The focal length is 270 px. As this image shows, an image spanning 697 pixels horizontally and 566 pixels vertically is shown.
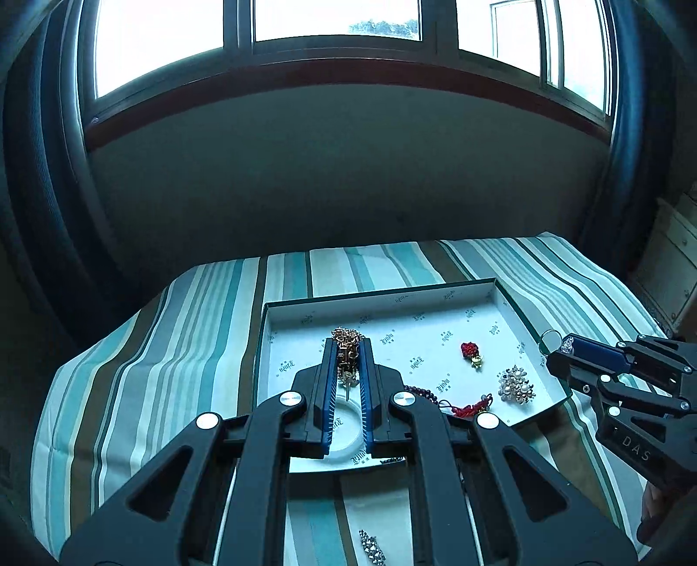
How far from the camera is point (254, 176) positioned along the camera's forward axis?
1.993 feet

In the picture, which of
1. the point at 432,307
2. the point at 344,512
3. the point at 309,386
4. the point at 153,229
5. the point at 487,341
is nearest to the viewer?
the point at 309,386

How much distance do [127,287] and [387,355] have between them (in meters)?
0.809

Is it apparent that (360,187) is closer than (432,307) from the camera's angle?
No

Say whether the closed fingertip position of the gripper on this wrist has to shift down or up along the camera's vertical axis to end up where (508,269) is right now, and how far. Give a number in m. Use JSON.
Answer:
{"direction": "up", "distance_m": 0.061}

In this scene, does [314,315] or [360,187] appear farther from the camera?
[360,187]

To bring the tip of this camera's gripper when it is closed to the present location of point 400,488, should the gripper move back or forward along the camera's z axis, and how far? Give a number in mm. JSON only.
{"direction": "forward", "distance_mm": 53}

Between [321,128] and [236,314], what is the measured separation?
0.467 m

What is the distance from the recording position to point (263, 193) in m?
0.641

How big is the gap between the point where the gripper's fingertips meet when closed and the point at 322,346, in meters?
0.196

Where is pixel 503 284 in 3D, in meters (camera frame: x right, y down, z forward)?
(0.278, 0.005, 0.422)

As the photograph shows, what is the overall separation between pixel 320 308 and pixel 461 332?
18.9 centimetres

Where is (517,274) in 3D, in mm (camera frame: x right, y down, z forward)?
(332, -14, 448)

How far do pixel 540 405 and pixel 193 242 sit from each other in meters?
0.850

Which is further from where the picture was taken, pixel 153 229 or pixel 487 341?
pixel 153 229

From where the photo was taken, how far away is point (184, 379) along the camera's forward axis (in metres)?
0.271

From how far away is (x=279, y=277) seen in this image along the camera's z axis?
45.8 cm

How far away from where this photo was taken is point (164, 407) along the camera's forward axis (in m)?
0.238

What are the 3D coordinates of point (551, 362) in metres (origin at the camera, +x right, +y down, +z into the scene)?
(0.133, 0.053, 0.132)

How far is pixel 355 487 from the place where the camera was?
18.7 centimetres

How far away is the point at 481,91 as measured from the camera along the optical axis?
0.534 metres

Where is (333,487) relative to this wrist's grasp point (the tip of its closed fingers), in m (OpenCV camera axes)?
(-0.012, 0.149, 0.057)

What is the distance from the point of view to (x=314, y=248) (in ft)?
2.519

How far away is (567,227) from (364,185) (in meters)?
1.001

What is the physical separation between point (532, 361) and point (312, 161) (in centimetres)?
61.8

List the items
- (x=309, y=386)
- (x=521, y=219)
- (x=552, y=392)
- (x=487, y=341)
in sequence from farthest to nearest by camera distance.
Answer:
(x=521, y=219)
(x=487, y=341)
(x=552, y=392)
(x=309, y=386)

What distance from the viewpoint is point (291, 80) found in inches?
18.65
